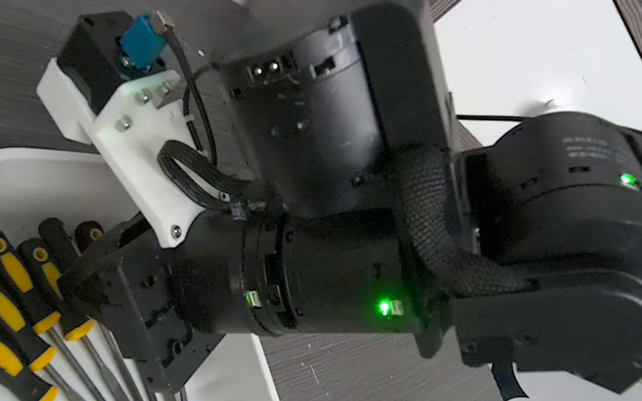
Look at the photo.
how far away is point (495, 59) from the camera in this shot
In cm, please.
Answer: 43.4 cm from the camera.
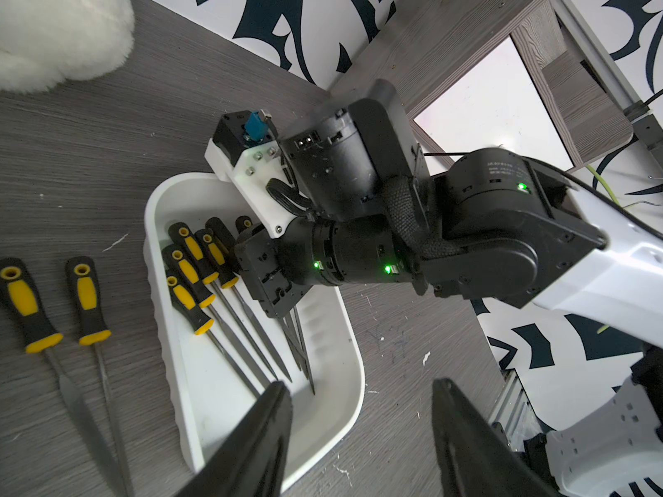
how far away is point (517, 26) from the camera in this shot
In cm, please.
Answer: 28.7 cm from the camera.
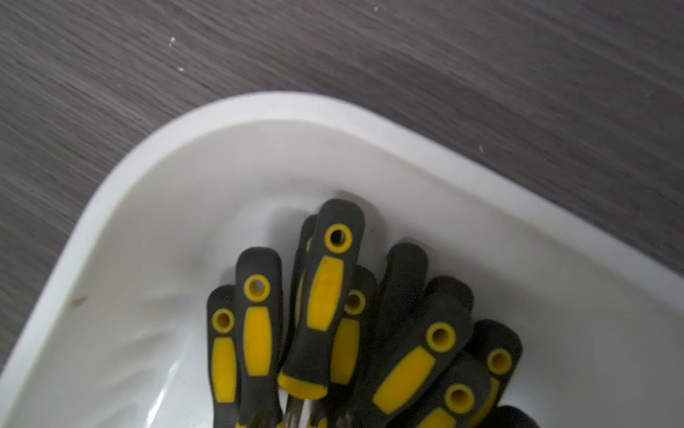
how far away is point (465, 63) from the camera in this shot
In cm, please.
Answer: 14.1 cm from the camera.
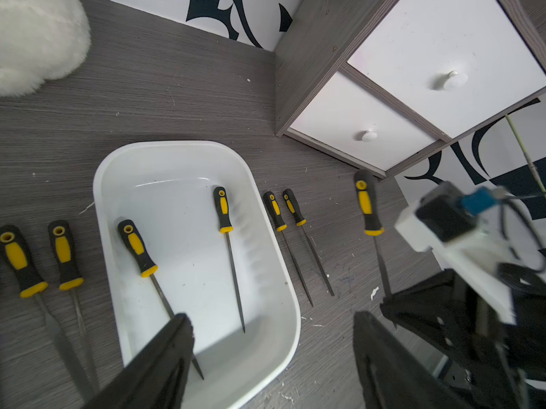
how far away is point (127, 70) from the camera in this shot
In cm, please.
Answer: 32.8 cm from the camera.
